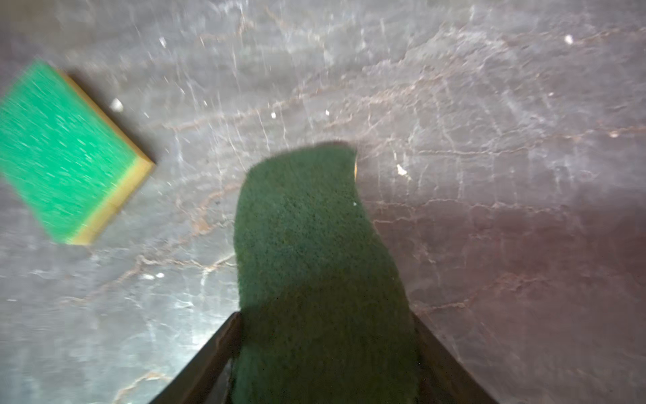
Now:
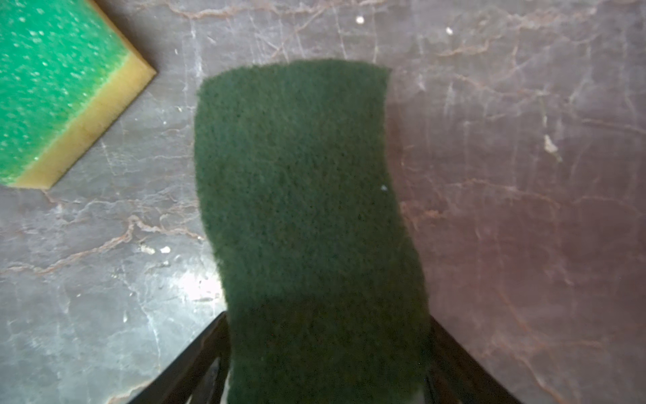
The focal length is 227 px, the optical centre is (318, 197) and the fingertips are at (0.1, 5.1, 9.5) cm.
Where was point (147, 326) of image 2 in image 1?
[148, 331]
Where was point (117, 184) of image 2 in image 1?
[131, 236]
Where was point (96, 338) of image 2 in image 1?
[113, 345]
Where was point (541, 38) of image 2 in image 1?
[384, 107]
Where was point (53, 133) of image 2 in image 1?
[94, 208]
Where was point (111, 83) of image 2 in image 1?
[128, 175]
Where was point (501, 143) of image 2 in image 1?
[369, 174]
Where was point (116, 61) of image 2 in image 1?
[130, 163]
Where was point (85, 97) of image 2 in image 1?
[113, 185]
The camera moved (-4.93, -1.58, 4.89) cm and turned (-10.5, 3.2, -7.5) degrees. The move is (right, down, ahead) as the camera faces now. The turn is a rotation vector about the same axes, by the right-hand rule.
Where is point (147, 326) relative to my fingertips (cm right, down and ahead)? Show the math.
In image 1: (148, 331)
Lens distortion: small
Without the rotation = (148, 331) rotated by (10.5, -3.2, 7.5) degrees = (129, 262)
Disparity in y = 262 - 326 = -64 px
Pixels from centre = 262 - 197 = 65 px
Depth = (focal length · move down - pixels from centre · move ahead) / disparity = (227 · (-1.58) - 65 · 4.89) / (-64) = (-358.66 - 317.85) / (-64) = -676.51 / (-64) = 10.6 cm
Right of the camera ≈ -8.0 cm
Down from the camera ≈ 5.6 cm
From the fingertips = (right, down, depth) - fingertips = (-8.0, 5.6, 10.6) - (0.1, 5.1, 9.5) = (-8.1, 0.5, 1.1) cm
Would closing now pinch that exact spot? no
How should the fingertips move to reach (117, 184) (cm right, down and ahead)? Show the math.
In image 1: (131, 236)
Lens distortion: small, but non-square pixels can throw off triangulation
Estimated depth ≈ 10.0 cm
Right of the camera = (x - centre x) · depth / focal length = (117 - 318) · 10.0 / 227 = -8.9 cm
Down from the camera = (y - centre y) · depth / focal length = (184 - 197) · 10.0 / 227 = -0.6 cm
From the fingertips = (right, down, depth) - fingertips = (-8.9, -0.6, 10.0) - (0.1, 5.1, 9.5) = (-9.0, -5.7, 0.5) cm
Would closing now pinch that exact spot? no
